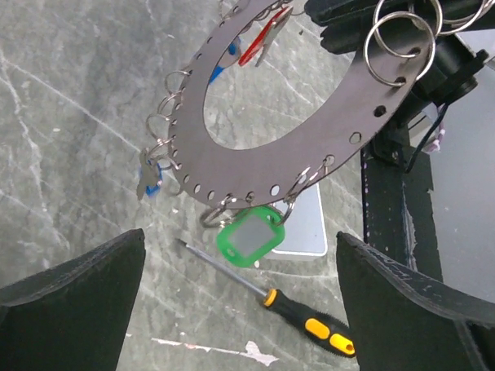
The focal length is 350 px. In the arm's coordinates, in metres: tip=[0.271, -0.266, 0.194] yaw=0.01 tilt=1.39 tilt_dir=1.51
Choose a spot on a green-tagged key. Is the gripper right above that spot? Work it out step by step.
Green-tagged key: at (248, 238)
Going straight down, the gripper lands at: (235, 242)
Gap right in the image ≈ 0.006 m
Gap up in the image ≈ 0.002 m
Image right, in the arm's axes = (cos(yaw), sin(yaw)) = (cos(0.01), sin(0.01)) = (1.000, 0.010)
Image up, in the arm's axes = (-sin(yaw), cos(yaw)) = (-0.010, 1.000)
Move = gap right * image right + gap up * image up = 0.006 * (1.000, 0.010) + 0.002 * (-0.010, 1.000) = (0.006, 0.002) m
New position = tip + move = (0.271, -0.266) + (0.006, 0.002) = (0.277, -0.264) m
Distance to move = sqrt(0.006^2 + 0.002^2) = 0.006 m
Lined up (within 0.02 m)? 0.006 < 0.02, so yes
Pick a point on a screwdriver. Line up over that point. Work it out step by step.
Screwdriver: at (318, 325)
Going straight down, the gripper lands at: (235, 242)
Gap right in the image ≈ 0.136 m
Gap up in the image ≈ -0.006 m
Image right, in the arm's axes = (cos(yaw), sin(yaw)) = (cos(0.01), sin(0.01)) = (1.000, 0.010)
Image up, in the arm's axes = (-sin(yaw), cos(yaw)) = (-0.010, 1.000)
Move = gap right * image right + gap up * image up = 0.136 * (1.000, 0.010) + (-0.006) * (-0.010, 1.000) = (0.136, -0.005) m
New position = tip + move = (0.271, -0.266) + (0.136, -0.005) = (0.407, -0.271) m
Distance to move = sqrt(0.136^2 + (-0.005)^2) = 0.136 m
Lined up to begin with (within 0.02 m)? 0.136 >= 0.02, so no
